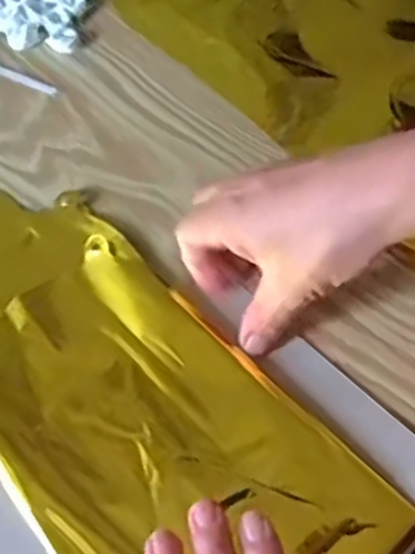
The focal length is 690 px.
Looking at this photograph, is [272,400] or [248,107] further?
[248,107]

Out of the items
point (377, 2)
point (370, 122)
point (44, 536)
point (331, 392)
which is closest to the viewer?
point (44, 536)

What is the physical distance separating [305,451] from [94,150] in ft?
0.761

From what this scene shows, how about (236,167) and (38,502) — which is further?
(236,167)

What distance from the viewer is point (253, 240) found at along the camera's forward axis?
32.1 centimetres

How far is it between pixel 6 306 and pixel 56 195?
0.082 meters

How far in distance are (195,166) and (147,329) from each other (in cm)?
11.6

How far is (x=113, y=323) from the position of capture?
37.8 centimetres

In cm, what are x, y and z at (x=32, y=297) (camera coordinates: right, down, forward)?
(-9.7, 1.1, 38.6)

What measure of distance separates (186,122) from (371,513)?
0.864 feet

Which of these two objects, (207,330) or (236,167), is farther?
(236,167)

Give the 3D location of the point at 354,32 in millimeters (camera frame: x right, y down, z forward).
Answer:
(101, -168, 473)

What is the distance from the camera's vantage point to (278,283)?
12.85 inches

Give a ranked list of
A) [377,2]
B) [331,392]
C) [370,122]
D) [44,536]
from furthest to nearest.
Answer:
[377,2], [370,122], [331,392], [44,536]

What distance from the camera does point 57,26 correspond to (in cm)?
49.7

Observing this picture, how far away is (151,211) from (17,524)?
0.188 m

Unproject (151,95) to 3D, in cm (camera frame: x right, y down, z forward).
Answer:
(-3.8, -12.4, 46.9)

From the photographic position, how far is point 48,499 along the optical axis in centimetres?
32.8

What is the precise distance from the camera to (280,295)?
32.9 centimetres

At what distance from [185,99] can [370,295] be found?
18.5 cm

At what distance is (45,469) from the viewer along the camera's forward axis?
0.336m

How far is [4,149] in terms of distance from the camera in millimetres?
448

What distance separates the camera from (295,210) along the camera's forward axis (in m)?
0.306
